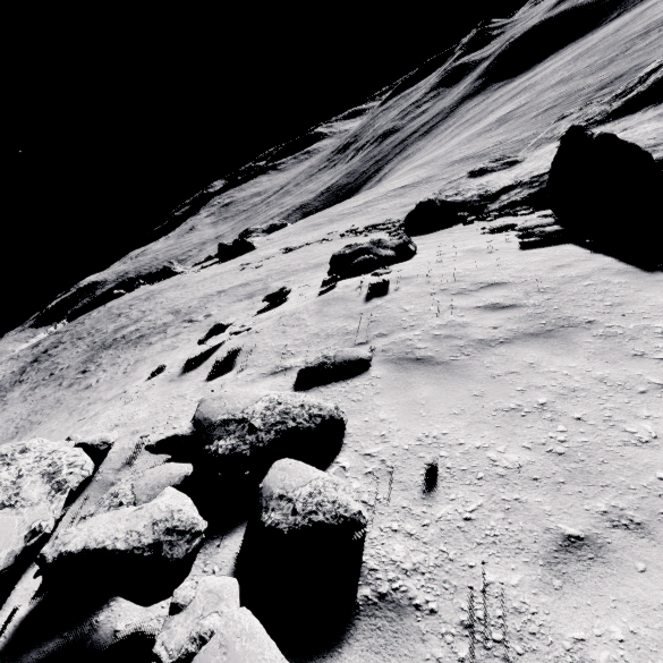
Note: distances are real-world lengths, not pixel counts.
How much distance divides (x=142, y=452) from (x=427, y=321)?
474 cm

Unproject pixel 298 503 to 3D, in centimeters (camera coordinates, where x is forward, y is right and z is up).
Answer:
(299, -27, -140)

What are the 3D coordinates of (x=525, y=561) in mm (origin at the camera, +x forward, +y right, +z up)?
(2542, 1314, -1561)

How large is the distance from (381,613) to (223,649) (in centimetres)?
103

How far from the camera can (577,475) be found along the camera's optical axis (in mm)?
3008

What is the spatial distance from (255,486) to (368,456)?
1.22 metres

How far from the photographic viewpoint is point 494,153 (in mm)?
46819

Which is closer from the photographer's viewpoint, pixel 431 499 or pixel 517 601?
pixel 517 601

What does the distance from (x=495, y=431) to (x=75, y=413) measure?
13363 mm

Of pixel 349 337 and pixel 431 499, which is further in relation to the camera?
pixel 349 337

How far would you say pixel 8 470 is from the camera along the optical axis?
13.0ft

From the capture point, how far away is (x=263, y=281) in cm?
2179

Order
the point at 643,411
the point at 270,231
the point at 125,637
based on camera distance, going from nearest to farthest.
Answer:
the point at 125,637
the point at 643,411
the point at 270,231

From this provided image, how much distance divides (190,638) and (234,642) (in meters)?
0.29

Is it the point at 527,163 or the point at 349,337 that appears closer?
the point at 349,337

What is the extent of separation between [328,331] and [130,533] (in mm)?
5045

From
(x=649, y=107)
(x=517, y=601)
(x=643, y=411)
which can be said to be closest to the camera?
(x=517, y=601)

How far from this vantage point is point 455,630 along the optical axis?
2297 mm

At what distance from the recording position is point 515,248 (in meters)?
9.05

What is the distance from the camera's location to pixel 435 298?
23.1ft

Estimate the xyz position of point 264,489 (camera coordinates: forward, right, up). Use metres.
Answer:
(3.28, -0.61, -1.41)

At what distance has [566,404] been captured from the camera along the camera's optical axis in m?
3.73

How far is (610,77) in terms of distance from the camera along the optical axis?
163 feet
